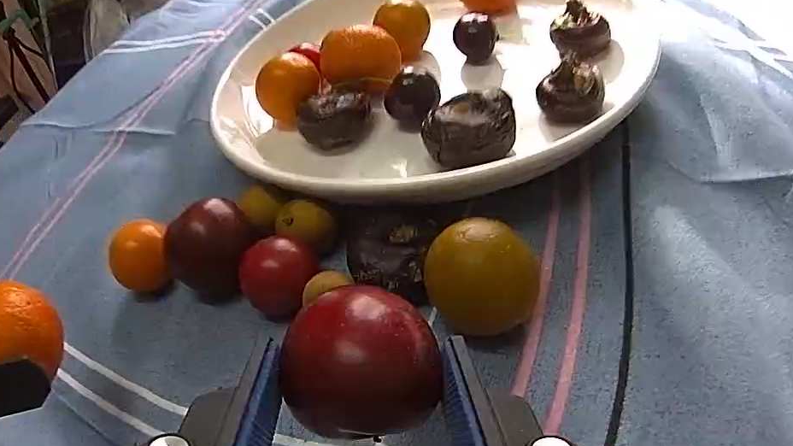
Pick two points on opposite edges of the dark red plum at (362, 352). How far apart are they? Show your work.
True size ≈ 3.6 cm
Opposite edges: (362, 284), (362, 437)
Apparent size = 437 - 284 = 153 px
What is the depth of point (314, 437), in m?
0.171
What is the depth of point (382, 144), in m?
0.267
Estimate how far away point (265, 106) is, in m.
0.292
